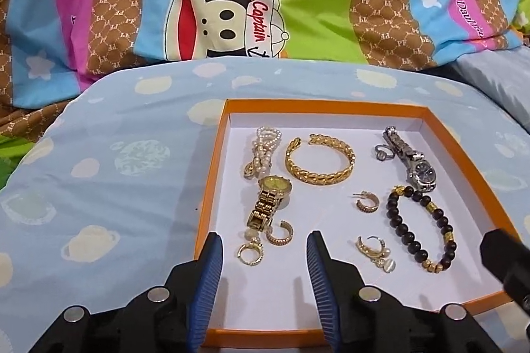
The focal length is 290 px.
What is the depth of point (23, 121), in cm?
39.2
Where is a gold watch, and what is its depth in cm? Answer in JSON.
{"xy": [275, 187], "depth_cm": 19.8}
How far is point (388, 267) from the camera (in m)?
0.16
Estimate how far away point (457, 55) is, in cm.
44.6
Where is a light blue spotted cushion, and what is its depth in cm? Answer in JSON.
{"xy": [90, 224], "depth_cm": 18.5}
